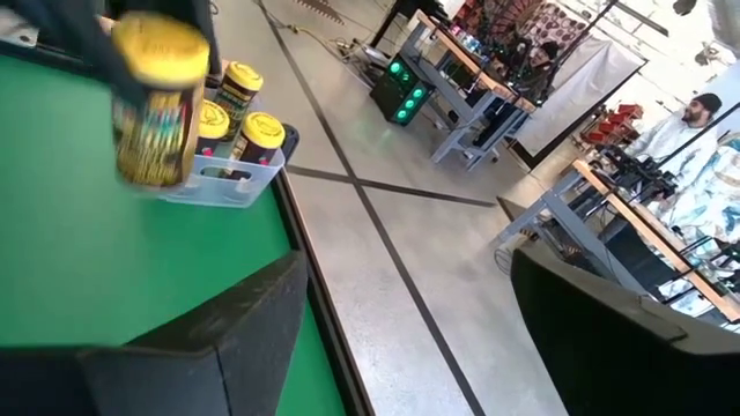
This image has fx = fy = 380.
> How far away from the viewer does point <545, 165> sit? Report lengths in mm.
5251 mm
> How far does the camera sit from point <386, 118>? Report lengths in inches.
134.4 in
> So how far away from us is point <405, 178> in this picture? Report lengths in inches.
110.0 in
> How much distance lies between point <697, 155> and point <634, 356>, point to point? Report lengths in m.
3.620 m
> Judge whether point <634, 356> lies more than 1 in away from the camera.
Yep
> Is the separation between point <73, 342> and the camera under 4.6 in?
Nope
